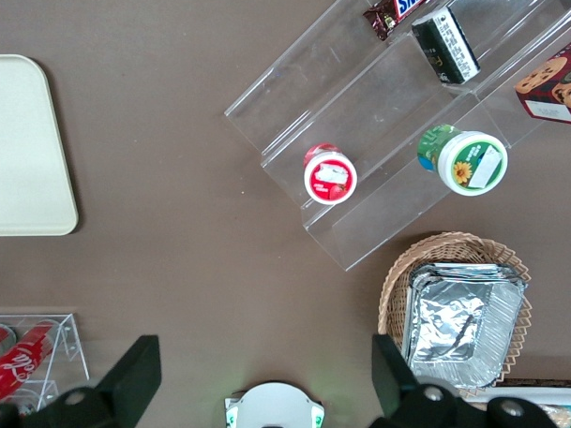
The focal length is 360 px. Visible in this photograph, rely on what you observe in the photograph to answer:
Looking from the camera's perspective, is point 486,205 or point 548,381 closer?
point 486,205

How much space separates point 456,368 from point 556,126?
41.2 centimetres

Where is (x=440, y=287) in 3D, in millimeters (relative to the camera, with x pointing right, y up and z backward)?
(234, -111, -542)

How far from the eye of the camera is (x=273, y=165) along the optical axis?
17.92 inches

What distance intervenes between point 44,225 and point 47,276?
0.098 m

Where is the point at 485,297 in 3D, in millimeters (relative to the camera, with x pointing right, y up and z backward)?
(316, -132, -563)

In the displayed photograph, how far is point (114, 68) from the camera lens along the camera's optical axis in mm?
503

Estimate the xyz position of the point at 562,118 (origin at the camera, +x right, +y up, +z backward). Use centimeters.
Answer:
(25.3, 8.8, -32.4)

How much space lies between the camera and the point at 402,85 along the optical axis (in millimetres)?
432

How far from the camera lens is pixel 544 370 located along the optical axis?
2.211 ft

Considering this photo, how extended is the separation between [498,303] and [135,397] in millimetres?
583

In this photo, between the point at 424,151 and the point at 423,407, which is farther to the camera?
the point at 424,151

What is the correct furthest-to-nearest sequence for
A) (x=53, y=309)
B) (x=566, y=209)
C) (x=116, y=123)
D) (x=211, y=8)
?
(x=53, y=309) > (x=566, y=209) > (x=116, y=123) > (x=211, y=8)

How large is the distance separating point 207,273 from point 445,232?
39.8 cm

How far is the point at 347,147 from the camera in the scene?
0.451 meters

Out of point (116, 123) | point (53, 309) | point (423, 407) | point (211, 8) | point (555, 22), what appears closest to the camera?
point (423, 407)

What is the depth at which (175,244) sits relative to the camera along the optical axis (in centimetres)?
59.5

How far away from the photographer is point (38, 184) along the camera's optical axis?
0.559 metres

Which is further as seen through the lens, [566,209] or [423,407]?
[566,209]

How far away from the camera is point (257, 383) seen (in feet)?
2.276

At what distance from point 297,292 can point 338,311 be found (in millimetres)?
81

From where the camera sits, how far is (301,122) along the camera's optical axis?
52.2 cm

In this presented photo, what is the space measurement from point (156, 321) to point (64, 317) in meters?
0.160
